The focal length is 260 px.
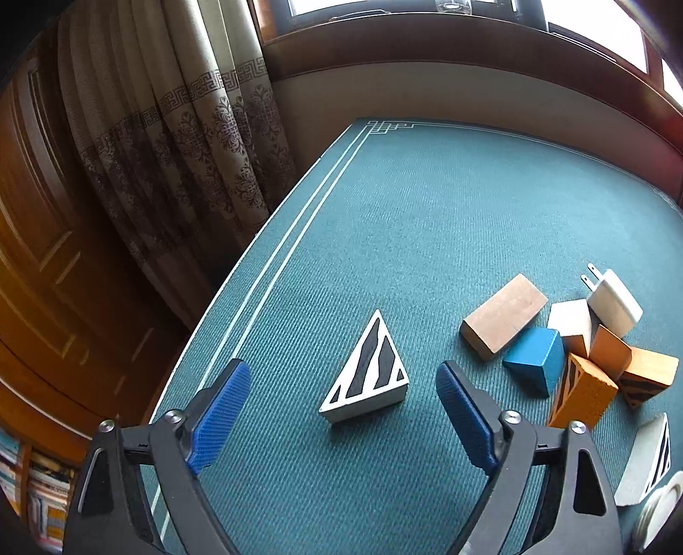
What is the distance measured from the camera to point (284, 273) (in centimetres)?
20.0

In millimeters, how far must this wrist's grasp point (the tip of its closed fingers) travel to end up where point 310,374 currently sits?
27

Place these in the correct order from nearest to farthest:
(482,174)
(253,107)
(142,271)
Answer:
(482,174)
(253,107)
(142,271)

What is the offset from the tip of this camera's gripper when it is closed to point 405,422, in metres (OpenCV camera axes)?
(0.033, 0.033, -0.011)

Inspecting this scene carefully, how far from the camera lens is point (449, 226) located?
0.669ft

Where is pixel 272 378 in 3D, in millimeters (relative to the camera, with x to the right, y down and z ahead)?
(-41, 53, 147)

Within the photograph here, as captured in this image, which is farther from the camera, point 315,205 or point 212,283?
point 212,283

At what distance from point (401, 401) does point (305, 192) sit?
234 mm

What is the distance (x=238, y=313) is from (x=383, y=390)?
0.407 ft

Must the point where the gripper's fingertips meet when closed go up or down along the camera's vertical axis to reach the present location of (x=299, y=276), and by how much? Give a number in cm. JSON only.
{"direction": "up", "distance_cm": 4.4}

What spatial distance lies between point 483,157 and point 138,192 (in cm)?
82.6

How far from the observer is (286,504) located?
0.10m

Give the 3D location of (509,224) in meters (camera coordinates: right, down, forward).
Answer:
(0.149, -0.058, 0.195)

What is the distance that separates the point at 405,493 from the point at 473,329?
0.305 feet

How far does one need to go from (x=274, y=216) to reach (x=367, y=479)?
9.40 inches

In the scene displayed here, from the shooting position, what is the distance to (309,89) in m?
0.46

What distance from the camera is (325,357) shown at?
0.15 meters

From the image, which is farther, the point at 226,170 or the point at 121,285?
the point at 121,285

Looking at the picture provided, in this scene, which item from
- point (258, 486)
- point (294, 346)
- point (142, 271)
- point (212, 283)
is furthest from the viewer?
point (212, 283)

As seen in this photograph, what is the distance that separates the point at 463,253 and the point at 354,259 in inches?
3.30

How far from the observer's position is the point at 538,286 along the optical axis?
0.15 meters

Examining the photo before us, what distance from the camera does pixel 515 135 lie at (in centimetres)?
32.7

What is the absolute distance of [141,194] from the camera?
561mm

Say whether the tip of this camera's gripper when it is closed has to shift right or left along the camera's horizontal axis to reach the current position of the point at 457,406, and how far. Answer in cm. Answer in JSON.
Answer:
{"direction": "right", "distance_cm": 4.4}

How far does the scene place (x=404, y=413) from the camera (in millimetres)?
123

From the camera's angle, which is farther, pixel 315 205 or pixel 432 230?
pixel 315 205

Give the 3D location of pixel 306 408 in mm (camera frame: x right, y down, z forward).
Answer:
(-19, 65, 132)
